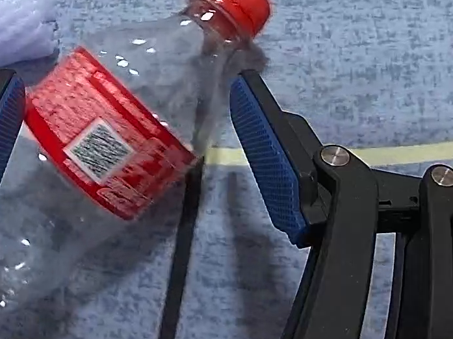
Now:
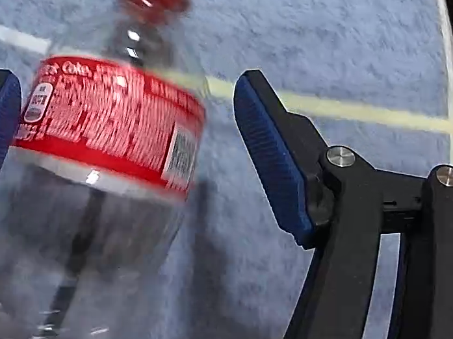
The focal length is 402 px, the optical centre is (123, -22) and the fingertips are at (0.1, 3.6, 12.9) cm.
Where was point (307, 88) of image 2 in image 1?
[385, 137]
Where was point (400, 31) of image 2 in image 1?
out of view
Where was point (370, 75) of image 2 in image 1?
[451, 105]
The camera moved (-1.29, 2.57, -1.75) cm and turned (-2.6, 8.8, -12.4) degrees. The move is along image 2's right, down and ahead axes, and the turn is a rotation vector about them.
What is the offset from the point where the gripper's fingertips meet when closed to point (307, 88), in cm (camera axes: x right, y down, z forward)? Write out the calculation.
Same point in image 1: (385, 137)
Lens distortion: too large to triangulate
Depth ≈ 15.3 cm
Right of the camera ≈ 7.8 cm
Down from the camera ≈ 4.7 cm
Offset = (right, down, depth) - fingertips = (7.8, 4.7, 15.3) - (0.1, 3.6, 12.9) = (7.7, 1.1, 2.4) cm
Is that point where the fingertips would close? no
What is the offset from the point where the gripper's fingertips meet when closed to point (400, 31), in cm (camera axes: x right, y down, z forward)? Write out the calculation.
Same point in image 1: out of view, so can't triangulate
Depth ≈ 16.3 cm
Right of the camera ≈ 13.8 cm
Down from the camera ≈ 2.6 cm
Offset = (right, down, depth) - fingertips = (13.8, 2.6, 16.3) - (0.1, 3.6, 12.9) = (13.7, -1.0, 3.4) cm
Is that point where the fingertips would close? no
